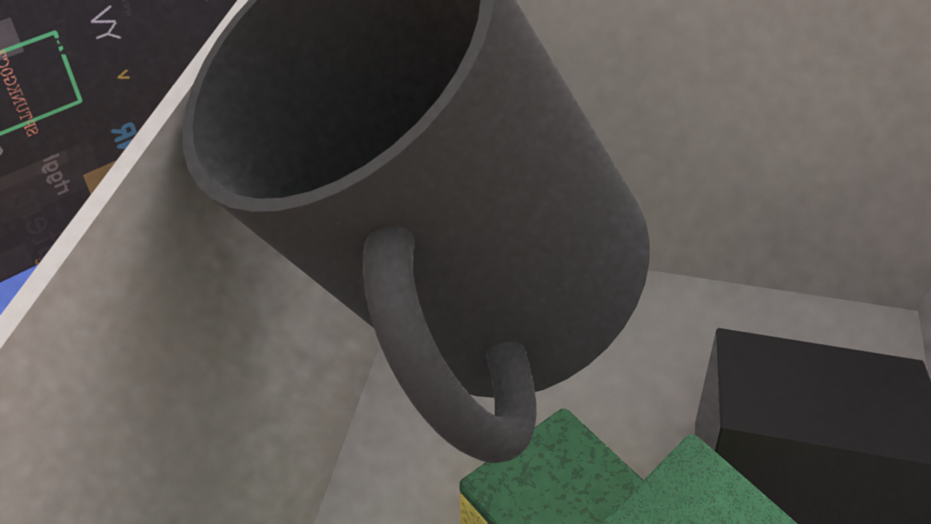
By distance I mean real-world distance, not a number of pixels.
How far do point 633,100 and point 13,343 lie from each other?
0.296 metres

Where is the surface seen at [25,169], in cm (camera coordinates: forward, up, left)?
(57.3, 5.7, 27.2)

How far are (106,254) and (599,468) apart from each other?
221 millimetres

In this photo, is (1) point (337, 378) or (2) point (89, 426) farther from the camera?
(1) point (337, 378)

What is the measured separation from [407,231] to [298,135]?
7.0cm

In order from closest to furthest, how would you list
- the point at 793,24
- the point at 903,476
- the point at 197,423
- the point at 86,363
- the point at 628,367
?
the point at 86,363 → the point at 197,423 → the point at 903,476 → the point at 793,24 → the point at 628,367

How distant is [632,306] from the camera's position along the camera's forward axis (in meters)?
0.246

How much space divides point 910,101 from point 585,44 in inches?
5.23

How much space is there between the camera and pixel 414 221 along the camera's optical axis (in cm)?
18.5

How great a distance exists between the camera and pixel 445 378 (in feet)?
0.577

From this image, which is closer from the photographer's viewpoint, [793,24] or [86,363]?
[86,363]

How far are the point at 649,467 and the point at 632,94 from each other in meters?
0.160

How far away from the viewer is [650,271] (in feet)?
1.551

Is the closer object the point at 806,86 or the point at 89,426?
the point at 89,426

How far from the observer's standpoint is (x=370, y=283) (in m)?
0.176

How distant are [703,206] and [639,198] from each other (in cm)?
3.0

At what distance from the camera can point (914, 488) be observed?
0.322 metres

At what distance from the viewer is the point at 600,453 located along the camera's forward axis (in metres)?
0.359

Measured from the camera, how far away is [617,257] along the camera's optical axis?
234mm

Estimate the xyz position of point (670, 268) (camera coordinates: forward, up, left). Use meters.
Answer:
(0.469, -0.003, -0.104)

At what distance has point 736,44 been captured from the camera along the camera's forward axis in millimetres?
374

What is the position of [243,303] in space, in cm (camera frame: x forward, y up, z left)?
(26.7, -1.2, 6.4)

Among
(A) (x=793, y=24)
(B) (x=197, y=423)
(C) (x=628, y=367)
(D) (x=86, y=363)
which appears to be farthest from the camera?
(C) (x=628, y=367)
